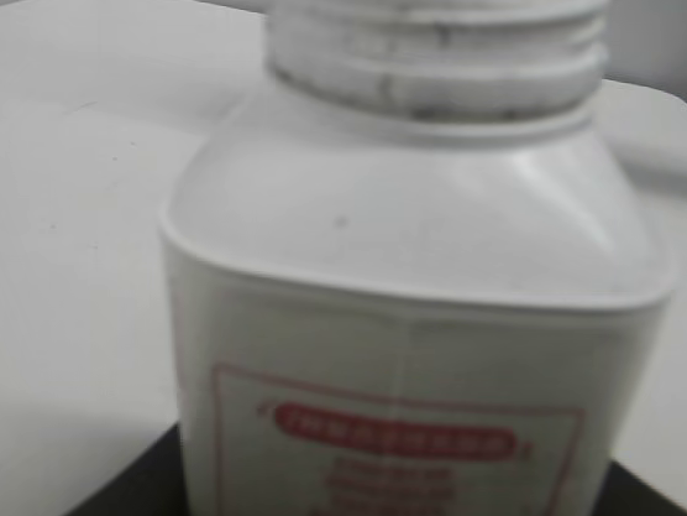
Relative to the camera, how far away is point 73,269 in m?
0.21

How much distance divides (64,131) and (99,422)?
191 mm

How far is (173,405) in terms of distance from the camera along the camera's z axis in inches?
6.47

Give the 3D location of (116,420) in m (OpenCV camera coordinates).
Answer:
(-0.057, 0.041, 0.157)

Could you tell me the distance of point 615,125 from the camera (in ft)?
1.52

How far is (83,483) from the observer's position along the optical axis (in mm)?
141

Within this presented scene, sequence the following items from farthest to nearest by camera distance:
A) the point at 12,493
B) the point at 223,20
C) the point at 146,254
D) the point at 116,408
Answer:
1. the point at 223,20
2. the point at 146,254
3. the point at 116,408
4. the point at 12,493

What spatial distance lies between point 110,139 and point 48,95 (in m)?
0.06

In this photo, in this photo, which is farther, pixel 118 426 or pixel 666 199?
pixel 666 199

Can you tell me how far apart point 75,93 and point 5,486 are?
10.28 inches

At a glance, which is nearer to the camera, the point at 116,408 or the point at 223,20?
the point at 116,408

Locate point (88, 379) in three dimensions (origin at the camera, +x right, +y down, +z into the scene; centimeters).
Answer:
(-6.9, 3.3, 16.7)

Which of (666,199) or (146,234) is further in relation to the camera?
(666,199)

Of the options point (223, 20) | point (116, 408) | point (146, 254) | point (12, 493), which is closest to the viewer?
point (12, 493)

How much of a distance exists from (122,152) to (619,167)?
11.55 inches

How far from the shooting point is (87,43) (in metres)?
0.42

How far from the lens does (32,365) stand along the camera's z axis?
0.552 ft

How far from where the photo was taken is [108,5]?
0.52 metres

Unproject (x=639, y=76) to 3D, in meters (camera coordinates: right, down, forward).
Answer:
(0.288, -0.177, 0.588)

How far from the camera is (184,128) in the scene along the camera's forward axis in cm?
32.7

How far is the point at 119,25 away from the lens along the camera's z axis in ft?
1.54

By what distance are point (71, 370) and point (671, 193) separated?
1.113 feet

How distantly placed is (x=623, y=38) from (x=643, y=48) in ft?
0.07
